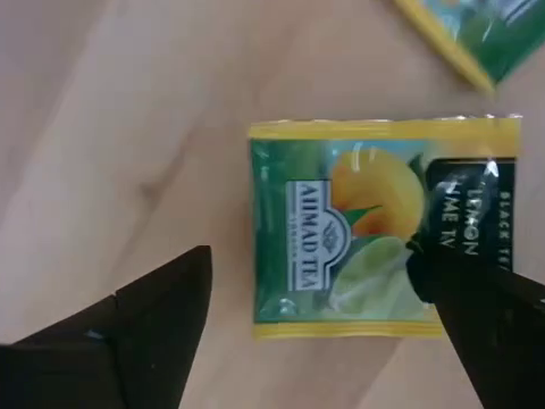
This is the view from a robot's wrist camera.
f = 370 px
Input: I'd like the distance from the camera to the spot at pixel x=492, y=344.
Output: Approx. 3.0 in
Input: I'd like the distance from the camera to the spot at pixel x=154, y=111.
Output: Approx. 4.7 in
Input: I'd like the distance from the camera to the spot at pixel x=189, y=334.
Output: Approx. 3.5 in
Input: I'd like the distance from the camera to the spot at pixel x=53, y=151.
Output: Approx. 5.0 in
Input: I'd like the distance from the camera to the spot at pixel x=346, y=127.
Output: Approx. 4.1 in
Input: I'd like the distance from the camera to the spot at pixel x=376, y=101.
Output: Approx. 4.1 in
